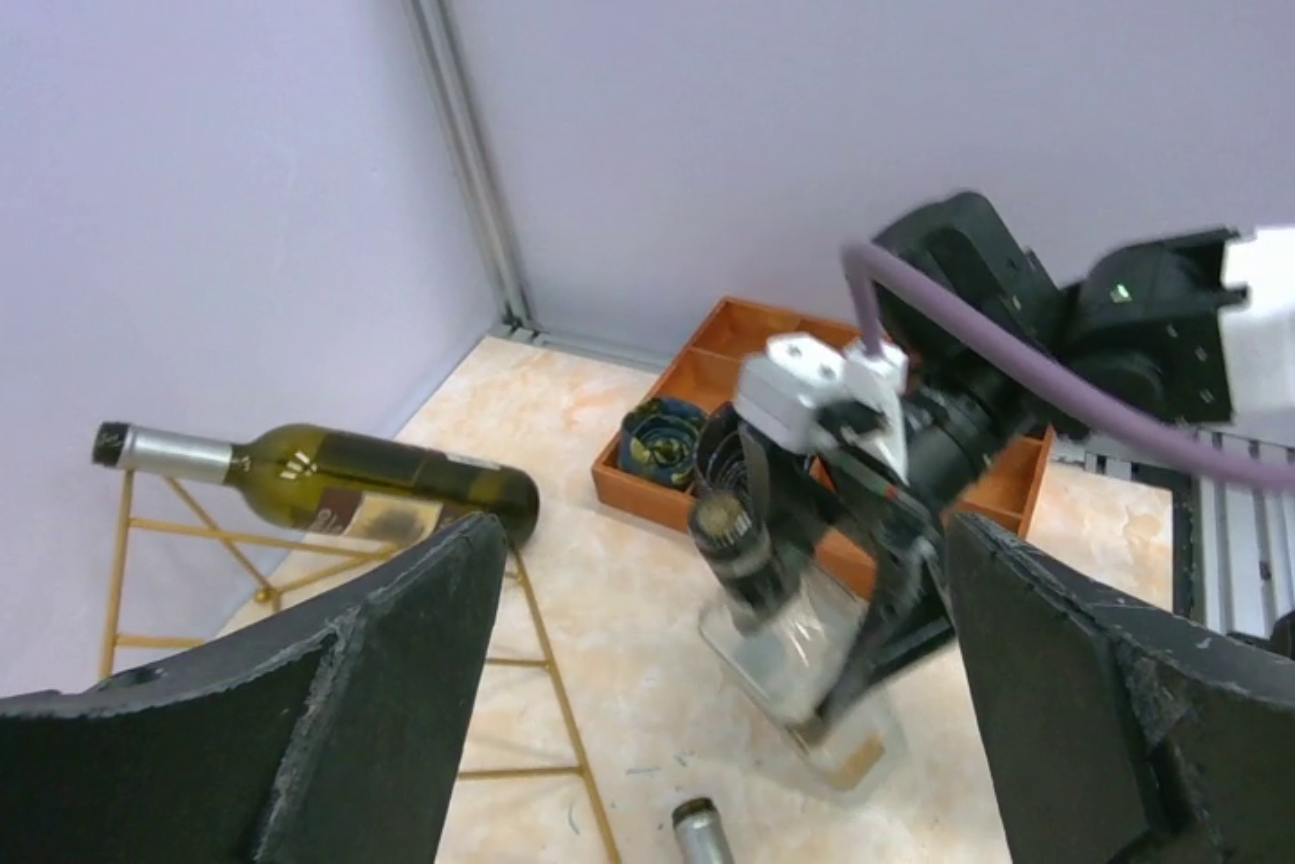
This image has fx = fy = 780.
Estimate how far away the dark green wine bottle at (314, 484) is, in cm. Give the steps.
Actual size ≈ 7.0 cm
Opposite edges: (307, 529), (325, 428)
Size in the image = √((325 - 307)² + (529 - 428)²) = 103 px
Distance = focal length × actual size / size in the image = 780 × 7.0 / 103 = 53.0 cm
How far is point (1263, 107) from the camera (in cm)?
52.1
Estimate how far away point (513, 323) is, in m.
0.924
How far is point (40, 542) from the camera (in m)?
0.503
